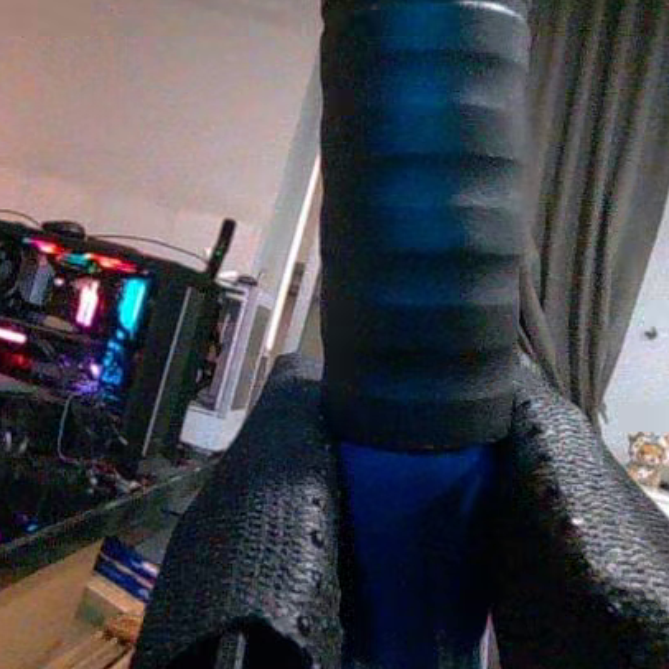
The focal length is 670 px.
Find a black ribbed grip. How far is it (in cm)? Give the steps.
Pixel: (425, 45)
Opposite edges: (326, 188), (520, 192)
Span in pixels = sqrt((520 - 326)**2 + (192 - 188)**2) = 194 px
Physical span ~ 2.0 cm
Distance = focal length * physical span / span in pixels = 670 * 2.0 / 194 = 6.9 cm
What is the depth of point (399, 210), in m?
0.07
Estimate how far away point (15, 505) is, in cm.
99.4
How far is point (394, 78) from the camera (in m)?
0.07
